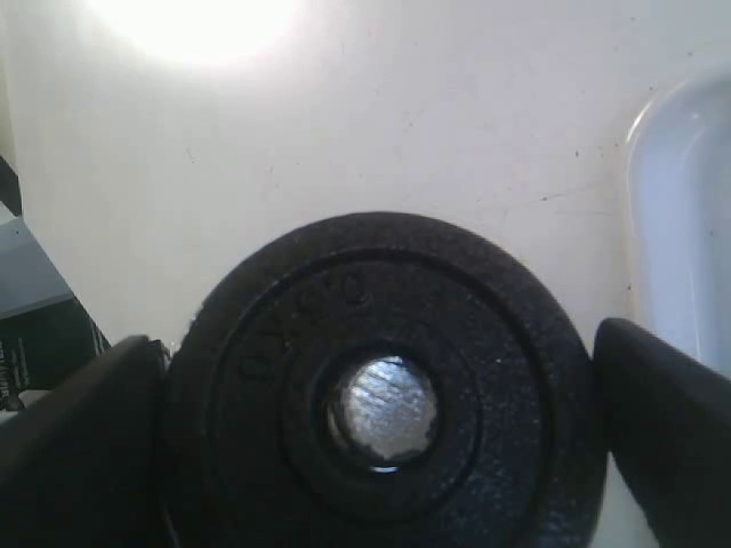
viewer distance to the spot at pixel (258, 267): 101 millimeters.
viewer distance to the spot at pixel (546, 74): 210 millimeters.
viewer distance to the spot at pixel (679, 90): 173 millimeters.
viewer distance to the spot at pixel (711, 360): 178 millimeters.
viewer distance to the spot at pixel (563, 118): 206 millimeters.
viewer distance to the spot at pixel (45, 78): 646 millimeters.
